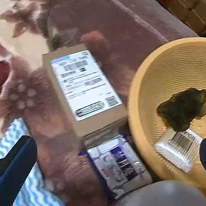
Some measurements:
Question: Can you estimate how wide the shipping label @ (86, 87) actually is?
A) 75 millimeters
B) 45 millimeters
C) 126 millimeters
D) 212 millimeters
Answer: A) 75 millimeters

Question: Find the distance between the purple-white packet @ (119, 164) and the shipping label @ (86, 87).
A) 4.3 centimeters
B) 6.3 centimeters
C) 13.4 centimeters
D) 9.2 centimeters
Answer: C) 13.4 centimeters

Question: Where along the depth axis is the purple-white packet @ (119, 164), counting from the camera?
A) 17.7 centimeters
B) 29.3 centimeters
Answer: B) 29.3 centimeters

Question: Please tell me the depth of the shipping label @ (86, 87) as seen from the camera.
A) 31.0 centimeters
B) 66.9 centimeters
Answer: A) 31.0 centimeters

